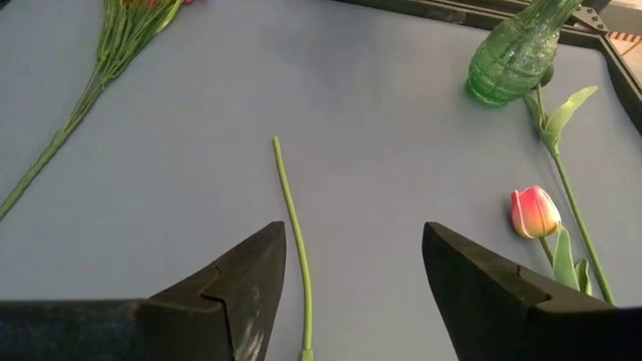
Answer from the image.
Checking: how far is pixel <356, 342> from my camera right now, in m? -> 0.220 m
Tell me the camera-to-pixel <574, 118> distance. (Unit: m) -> 0.381 m
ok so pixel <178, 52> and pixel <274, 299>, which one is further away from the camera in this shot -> pixel <178, 52>
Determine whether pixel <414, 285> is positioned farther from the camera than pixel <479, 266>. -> yes
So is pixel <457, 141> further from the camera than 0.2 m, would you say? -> yes
